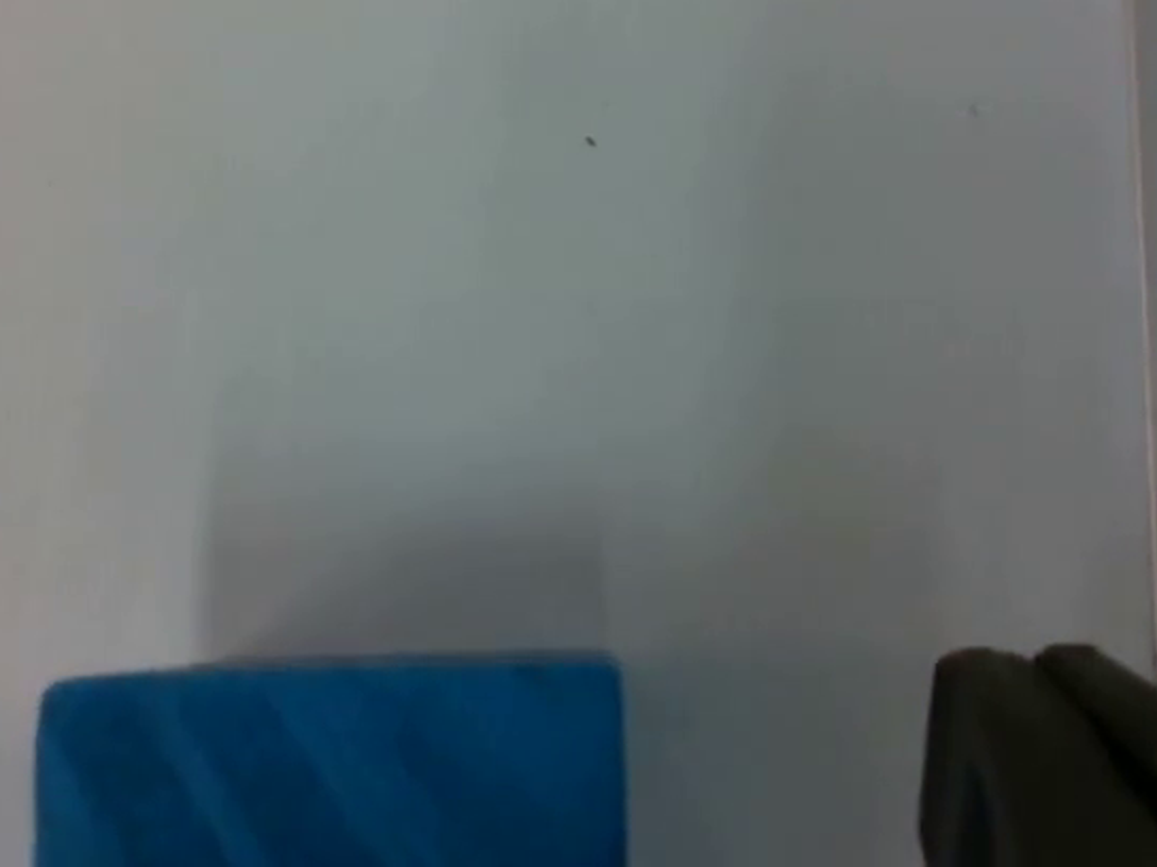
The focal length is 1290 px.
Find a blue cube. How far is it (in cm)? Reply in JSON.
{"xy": [328, 757], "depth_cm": 11.0}
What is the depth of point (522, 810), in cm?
10.8
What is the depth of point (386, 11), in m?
0.178
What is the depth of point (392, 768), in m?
0.109
